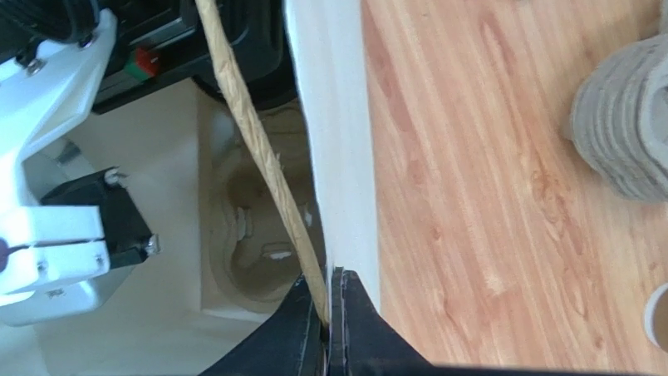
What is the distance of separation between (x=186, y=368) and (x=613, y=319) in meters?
0.359

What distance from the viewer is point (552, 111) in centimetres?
43.8

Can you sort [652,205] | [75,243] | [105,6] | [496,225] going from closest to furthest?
[75,243] → [105,6] → [496,225] → [652,205]

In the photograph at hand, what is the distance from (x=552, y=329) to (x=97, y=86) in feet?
1.360

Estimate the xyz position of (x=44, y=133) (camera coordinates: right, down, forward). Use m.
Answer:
(-0.067, -0.012, 0.122)

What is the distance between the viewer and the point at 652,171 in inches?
13.82

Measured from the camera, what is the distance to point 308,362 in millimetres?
83

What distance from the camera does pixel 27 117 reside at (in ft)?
0.413

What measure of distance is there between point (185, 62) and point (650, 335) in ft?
1.567

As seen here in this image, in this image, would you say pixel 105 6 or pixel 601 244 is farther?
pixel 601 244

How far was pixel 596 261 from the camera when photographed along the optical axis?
45.2cm

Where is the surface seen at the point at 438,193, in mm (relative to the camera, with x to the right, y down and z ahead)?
(80, 5, 413)

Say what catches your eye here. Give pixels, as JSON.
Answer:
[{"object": "twine handle", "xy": [237, 82]}]

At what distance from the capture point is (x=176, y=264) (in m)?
0.329

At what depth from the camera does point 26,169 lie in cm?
11.7

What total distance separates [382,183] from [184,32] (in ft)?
0.889

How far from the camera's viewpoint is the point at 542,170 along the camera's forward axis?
437mm

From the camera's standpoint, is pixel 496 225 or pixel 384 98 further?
pixel 496 225
